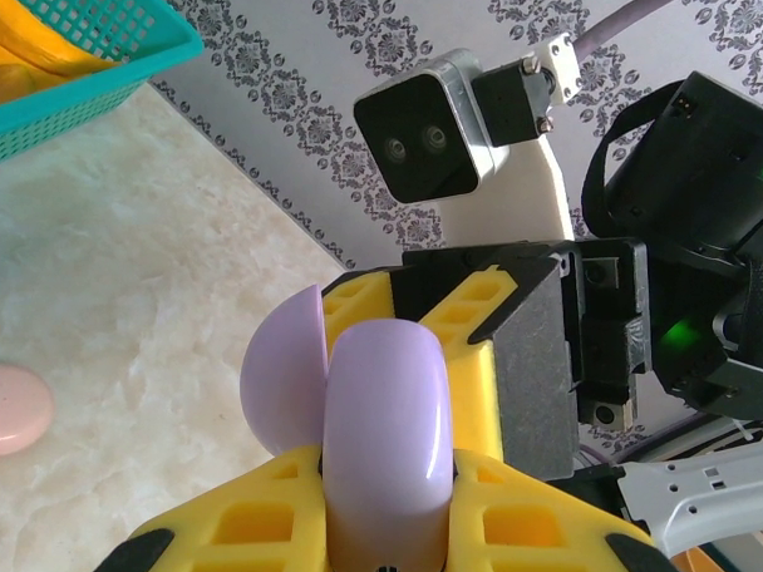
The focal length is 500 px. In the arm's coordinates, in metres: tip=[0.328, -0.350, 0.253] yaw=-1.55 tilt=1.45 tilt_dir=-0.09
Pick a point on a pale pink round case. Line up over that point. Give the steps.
Pale pink round case: at (10, 408)
Spot straight below the gripper: below the picture
Offset right in the picture ~ -0.071 m
Offset up in the picture ~ 0.112 m
Picture right, in the arm's axes = (cos(yaw), sin(yaw)) = (cos(-1.55), sin(-1.55)) = (0.021, -1.000)
Picture up, in the arm's axes = (-sin(yaw), cos(yaw)) = (1.000, 0.021)
Move = offset right * picture right + offset up * picture up = -0.071 * (0.021, -1.000) + 0.112 * (1.000, 0.021) = (0.111, 0.073) m
Target = tip + move = (0.328, -0.350) + (0.111, 0.073) = (0.439, -0.277) m
Distance to move = sqrt(0.111**2 + 0.073**2) = 0.133 m
Lined up already (within 0.02 m)? 0.133 >= 0.02, so no
